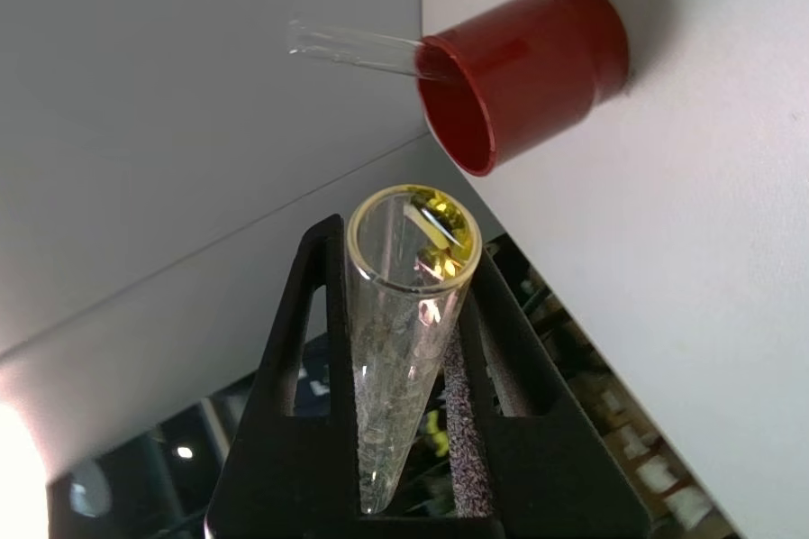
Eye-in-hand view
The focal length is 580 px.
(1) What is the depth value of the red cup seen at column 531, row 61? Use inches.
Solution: About 11.3 inches.
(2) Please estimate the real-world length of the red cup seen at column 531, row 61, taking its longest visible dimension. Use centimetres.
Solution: I'd put the red cup seen at column 531, row 61 at 11.5 centimetres.
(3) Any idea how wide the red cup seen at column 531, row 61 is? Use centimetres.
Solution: That'd be about 7.3 centimetres.
